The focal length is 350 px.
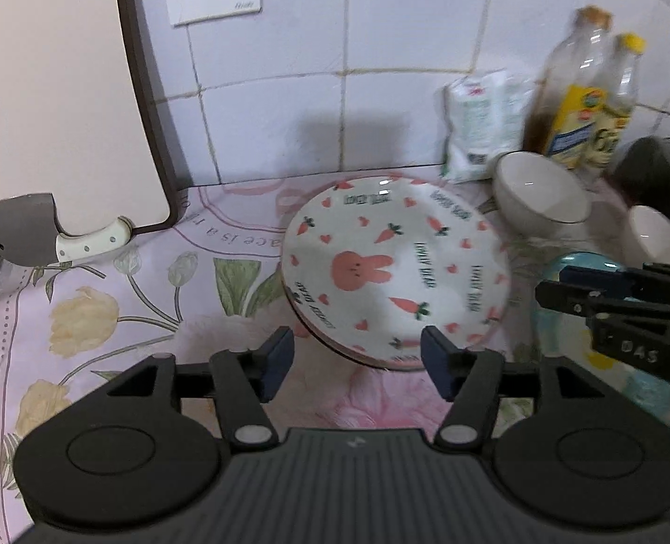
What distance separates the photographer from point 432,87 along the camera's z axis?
339 millimetres

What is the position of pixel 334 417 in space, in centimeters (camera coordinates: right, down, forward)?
(-0.2, 11.1, 25.0)

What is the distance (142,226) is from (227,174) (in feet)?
0.385

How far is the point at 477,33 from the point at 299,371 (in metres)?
0.374

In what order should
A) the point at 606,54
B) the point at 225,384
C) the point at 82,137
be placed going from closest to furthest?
the point at 225,384
the point at 82,137
the point at 606,54

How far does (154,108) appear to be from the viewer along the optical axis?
0.295 metres

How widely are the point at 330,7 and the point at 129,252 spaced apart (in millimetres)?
319

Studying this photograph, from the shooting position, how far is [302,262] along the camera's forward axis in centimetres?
29.7

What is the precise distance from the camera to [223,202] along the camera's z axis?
372 mm

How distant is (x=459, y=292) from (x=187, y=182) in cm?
32.6

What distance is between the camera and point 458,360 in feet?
0.346

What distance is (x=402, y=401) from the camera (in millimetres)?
257

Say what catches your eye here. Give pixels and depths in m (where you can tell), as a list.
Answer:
- rabbit plate [396, 281]: 0.302 m
- flowered tablecloth [115, 300]: 0.301 m
- cutting board [54, 94]

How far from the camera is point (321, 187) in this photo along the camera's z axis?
39.0 centimetres

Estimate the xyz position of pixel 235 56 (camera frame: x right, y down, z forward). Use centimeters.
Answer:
(-9.7, -20.1, 27.7)

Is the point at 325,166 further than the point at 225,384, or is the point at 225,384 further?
the point at 325,166

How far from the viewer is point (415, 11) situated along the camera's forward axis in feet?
0.857

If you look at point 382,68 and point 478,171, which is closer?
point 382,68
